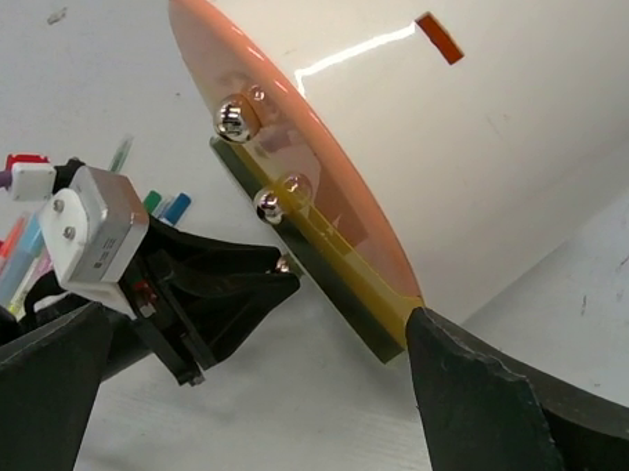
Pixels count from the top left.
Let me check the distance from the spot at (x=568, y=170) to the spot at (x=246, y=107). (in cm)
14.2 cm
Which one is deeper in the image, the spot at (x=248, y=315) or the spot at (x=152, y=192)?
The spot at (x=152, y=192)
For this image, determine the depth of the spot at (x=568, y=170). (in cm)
23.9 cm
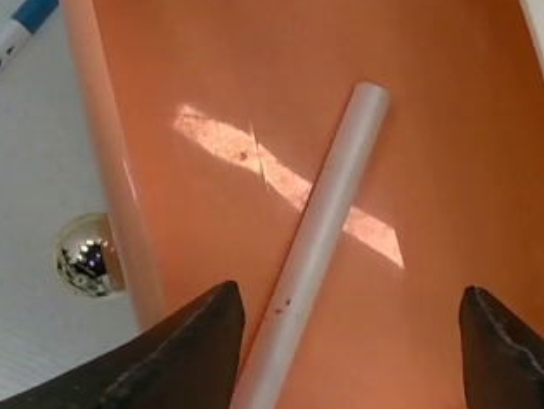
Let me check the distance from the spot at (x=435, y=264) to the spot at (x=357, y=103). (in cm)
6.0 cm
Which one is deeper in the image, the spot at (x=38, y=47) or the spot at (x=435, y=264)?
The spot at (x=38, y=47)
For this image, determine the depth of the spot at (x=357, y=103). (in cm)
21.7 cm
